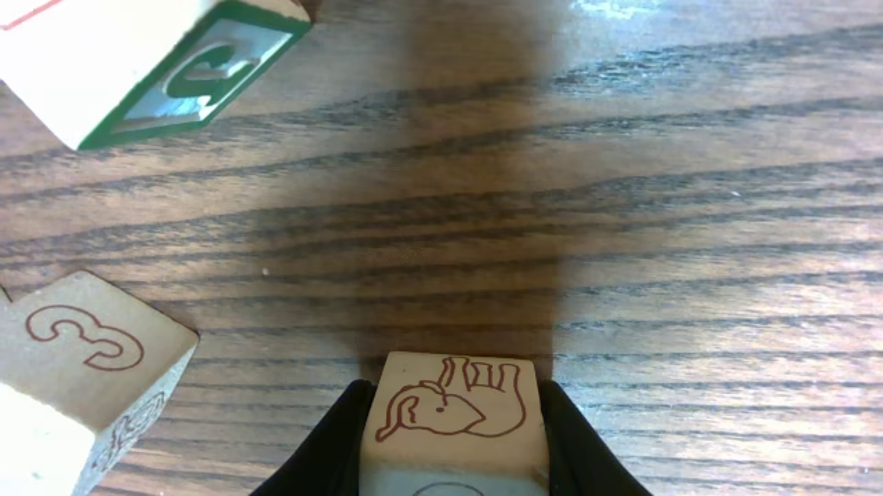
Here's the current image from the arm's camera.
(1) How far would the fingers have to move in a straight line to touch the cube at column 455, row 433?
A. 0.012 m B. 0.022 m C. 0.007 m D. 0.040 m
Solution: B.
